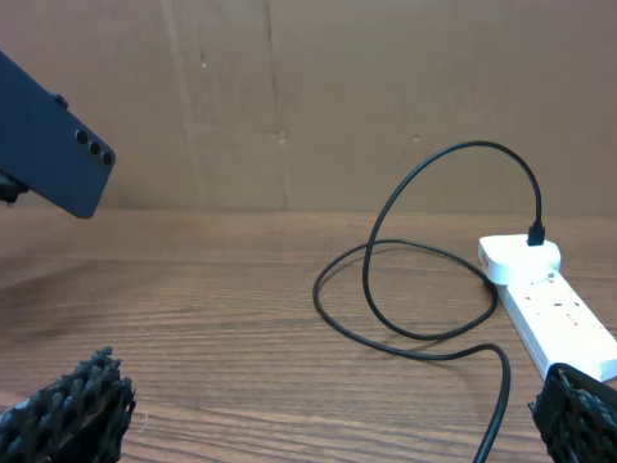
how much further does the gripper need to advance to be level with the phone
0.262 m
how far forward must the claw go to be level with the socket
0.228 m
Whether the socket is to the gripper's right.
yes
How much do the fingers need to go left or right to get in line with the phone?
0.261 m to the left
